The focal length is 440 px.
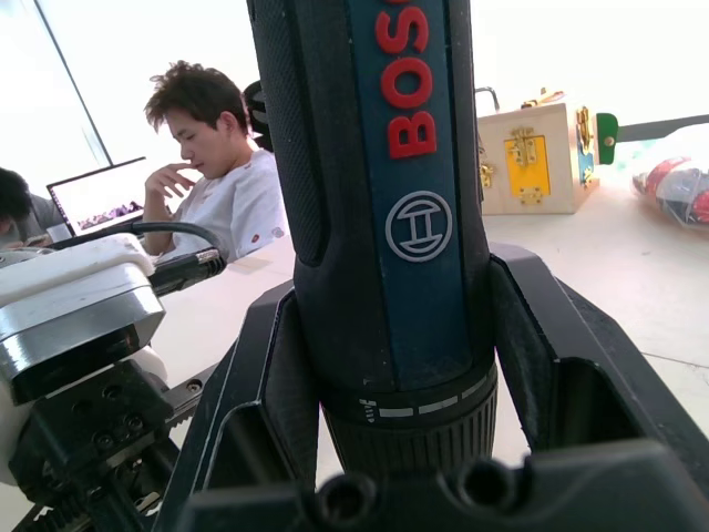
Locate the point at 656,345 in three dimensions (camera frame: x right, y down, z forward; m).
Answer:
(0.201, 0.055, 0.286)

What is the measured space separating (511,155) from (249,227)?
1.877 ft

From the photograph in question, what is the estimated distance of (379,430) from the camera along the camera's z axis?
82 mm

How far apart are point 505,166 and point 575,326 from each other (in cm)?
52.1

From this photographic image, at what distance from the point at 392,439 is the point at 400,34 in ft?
0.23

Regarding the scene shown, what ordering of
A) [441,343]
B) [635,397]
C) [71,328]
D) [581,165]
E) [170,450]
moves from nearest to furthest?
[635,397] < [441,343] < [71,328] < [170,450] < [581,165]

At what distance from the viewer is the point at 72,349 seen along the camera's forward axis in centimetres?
10.8

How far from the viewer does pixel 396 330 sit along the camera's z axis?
7.4cm

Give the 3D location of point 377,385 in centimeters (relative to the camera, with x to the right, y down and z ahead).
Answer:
(0.4, 2.2, 7.8)

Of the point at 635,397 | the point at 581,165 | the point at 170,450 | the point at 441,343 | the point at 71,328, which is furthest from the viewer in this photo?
the point at 581,165

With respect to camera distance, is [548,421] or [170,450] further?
[170,450]

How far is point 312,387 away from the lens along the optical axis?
8.5 centimetres

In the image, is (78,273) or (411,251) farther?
(78,273)

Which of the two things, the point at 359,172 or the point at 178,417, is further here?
the point at 178,417

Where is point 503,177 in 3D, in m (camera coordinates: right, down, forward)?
(0.188, -0.108, 0.550)

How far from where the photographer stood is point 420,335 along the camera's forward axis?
75 millimetres

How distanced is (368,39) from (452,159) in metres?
0.02

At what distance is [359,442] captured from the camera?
84 mm

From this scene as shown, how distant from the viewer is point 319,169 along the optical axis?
0.217 feet

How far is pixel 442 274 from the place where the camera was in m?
0.07

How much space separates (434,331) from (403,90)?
1.56 inches

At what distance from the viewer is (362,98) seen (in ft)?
0.20
